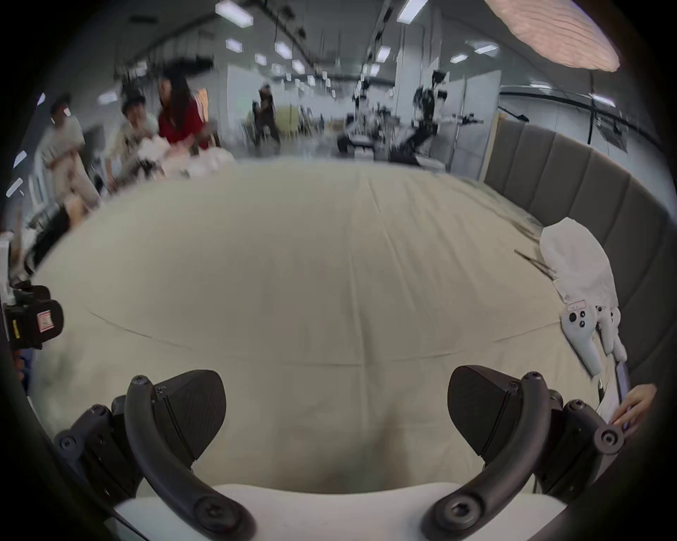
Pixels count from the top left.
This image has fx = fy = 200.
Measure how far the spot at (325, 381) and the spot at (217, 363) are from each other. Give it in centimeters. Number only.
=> 8.0
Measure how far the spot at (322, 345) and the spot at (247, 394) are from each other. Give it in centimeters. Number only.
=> 6.4
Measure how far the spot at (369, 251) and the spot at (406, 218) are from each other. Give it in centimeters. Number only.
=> 12.0
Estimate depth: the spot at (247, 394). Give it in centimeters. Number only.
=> 10.6
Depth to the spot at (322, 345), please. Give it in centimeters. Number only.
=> 14.1
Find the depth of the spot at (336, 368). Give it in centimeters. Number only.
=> 12.8
